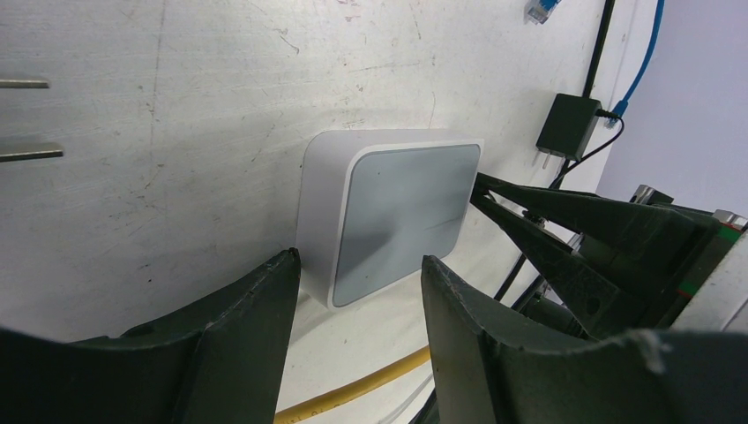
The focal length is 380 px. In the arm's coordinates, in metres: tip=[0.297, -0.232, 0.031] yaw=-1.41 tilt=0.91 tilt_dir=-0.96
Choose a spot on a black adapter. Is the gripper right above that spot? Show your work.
Black adapter: at (575, 110)
Spot straight below the gripper: (357, 259)
Gap right in the image ≈ 0.262 m
Gap up in the image ≈ 0.005 m
Image right, in the arm's axes = (cos(yaw), sin(yaw)) = (cos(-1.41), sin(-1.41)) = (0.160, -0.987)
Image up, in the arm's axes = (-sin(yaw), cos(yaw)) = (0.987, 0.160)
Move = gap right × image right + gap up × image up = 0.262 × (0.160, -0.987) + 0.005 × (0.987, 0.160) = (0.047, -0.258) m
New position = tip + move = (0.297, -0.232) + (0.047, -0.258) = (0.344, -0.490) m
Length of the move = √(0.047² + (-0.258)²) = 0.262 m
Lined up (within 0.02 m)? 0.262 ≥ 0.02, so no
